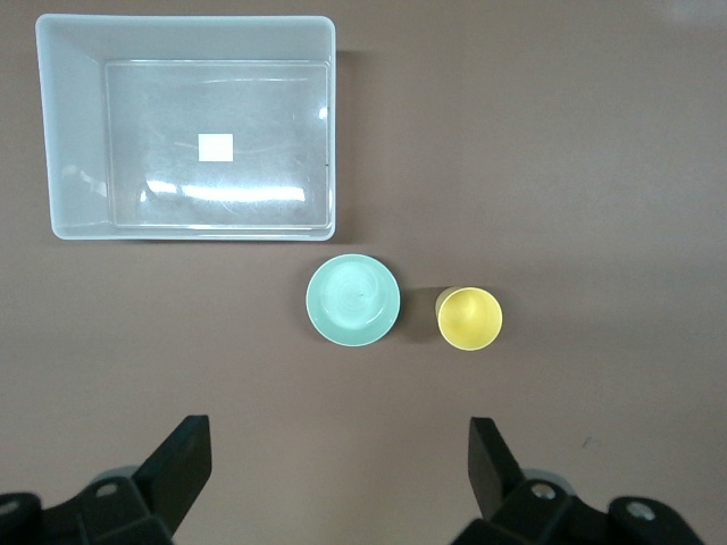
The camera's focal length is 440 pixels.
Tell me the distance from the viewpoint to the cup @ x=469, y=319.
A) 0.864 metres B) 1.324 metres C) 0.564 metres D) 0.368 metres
C

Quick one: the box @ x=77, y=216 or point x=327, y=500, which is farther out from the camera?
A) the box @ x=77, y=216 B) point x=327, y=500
B

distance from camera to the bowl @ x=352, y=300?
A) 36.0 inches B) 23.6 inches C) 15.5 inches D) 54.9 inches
B

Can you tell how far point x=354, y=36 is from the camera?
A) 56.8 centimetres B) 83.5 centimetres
A

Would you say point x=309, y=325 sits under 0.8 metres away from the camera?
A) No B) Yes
B

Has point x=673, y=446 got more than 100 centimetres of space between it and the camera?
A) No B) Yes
A

